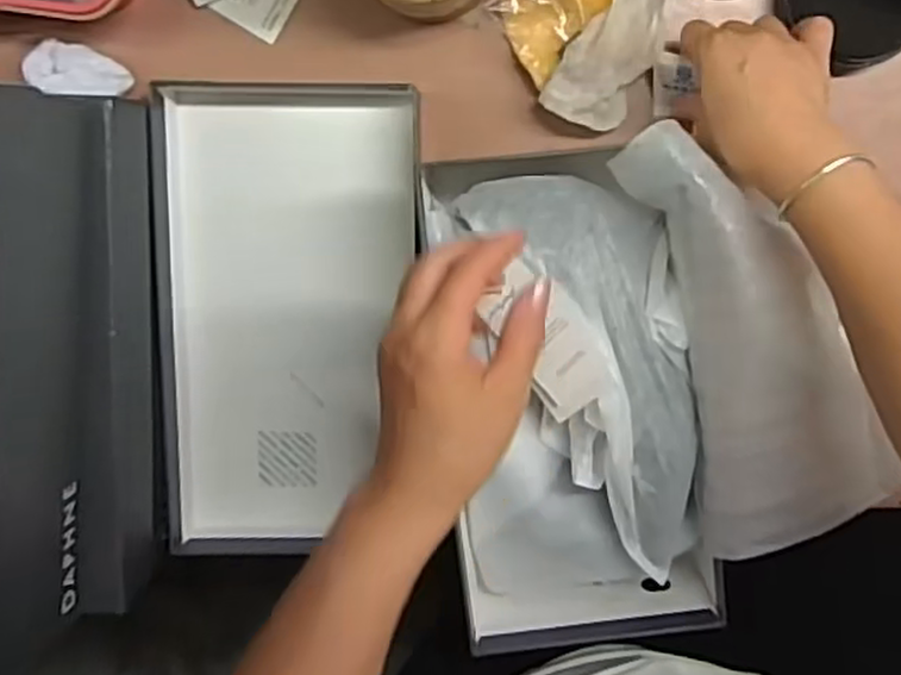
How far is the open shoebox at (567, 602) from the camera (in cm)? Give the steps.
Edges: (538, 155), (598, 641)
Actual span ≈ 30.2 cm
Span in pixels = sqrt((598 - 538)^2 + (641 - 155)^2) = 490 px
Focal length ≈ 840 px
Distance = focal length * actual span / span in pixels = 840 * 30.2 / 490 = 51.8 cm
